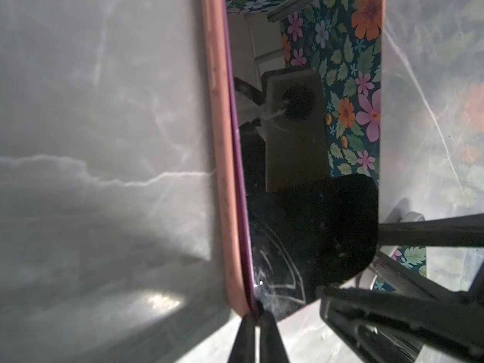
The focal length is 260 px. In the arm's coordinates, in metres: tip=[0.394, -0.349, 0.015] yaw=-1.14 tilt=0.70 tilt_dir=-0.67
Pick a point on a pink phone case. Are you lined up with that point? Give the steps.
Pink phone case: pixel (219, 145)
Spot straight below the gripper: (237, 312)
Offset right in the picture ≈ -0.009 m
Offset up in the picture ≈ 0.061 m
Picture right, in the arm's axes = (cos(yaw), sin(yaw)) = (cos(-1.14), sin(-1.14)) = (0.418, -0.909)
Picture up, in the arm's axes = (-sin(yaw), cos(yaw)) = (0.909, 0.418)
Move = offset right × picture right + offset up × picture up = -0.009 × (0.418, -0.909) + 0.061 × (0.909, 0.418) = (0.052, 0.034) m
Goal = tip + move = (0.394, -0.349) + (0.052, 0.034) = (0.446, -0.315) m
Distance to move = √(0.052² + 0.034²) = 0.062 m
Lined up (within 0.02 m)? 0.062 ≥ 0.02, so no
